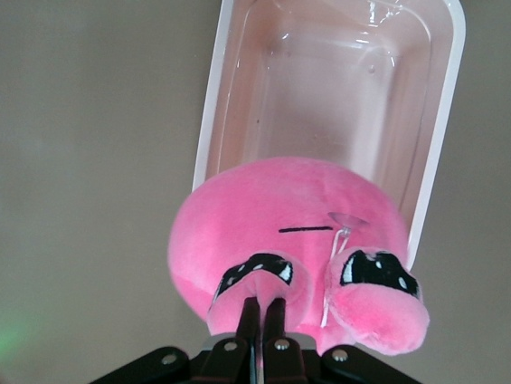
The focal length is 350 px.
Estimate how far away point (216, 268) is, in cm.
21.8
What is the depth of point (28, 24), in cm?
47.7
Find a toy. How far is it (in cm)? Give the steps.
Location: (297, 229)
Edges: (169, 249), (405, 258)
Apparent span = √((405 - 169)² + (258 - 249)²) = 236 px
True span ≈ 16.1 cm
Distance = focal length × true span / apparent span = 350 × 16.1 / 236 = 23.9 cm
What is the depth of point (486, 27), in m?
0.46
